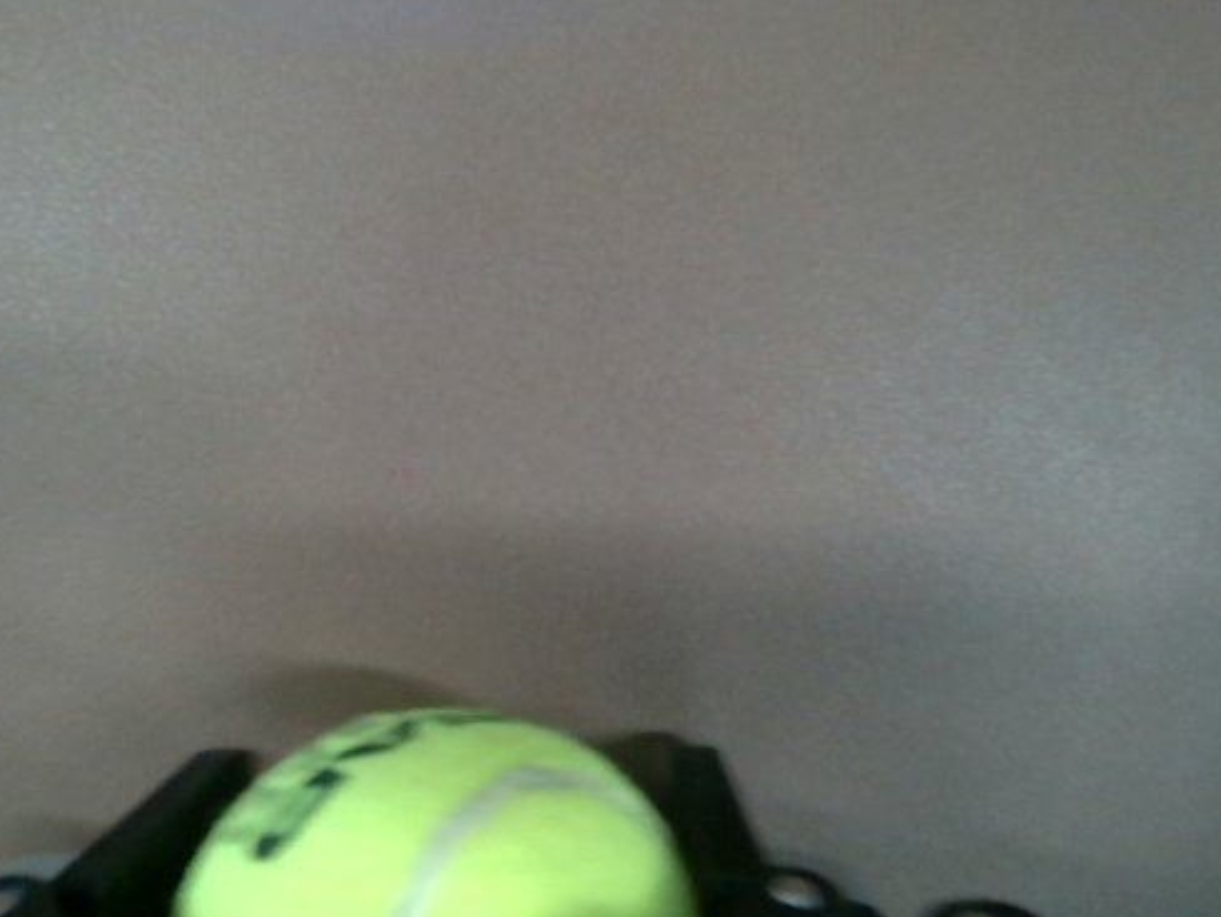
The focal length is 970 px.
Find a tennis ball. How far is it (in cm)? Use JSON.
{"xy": [439, 868], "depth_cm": 10.2}
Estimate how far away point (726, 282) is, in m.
0.154
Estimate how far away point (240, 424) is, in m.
0.147
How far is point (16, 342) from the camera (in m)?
0.143
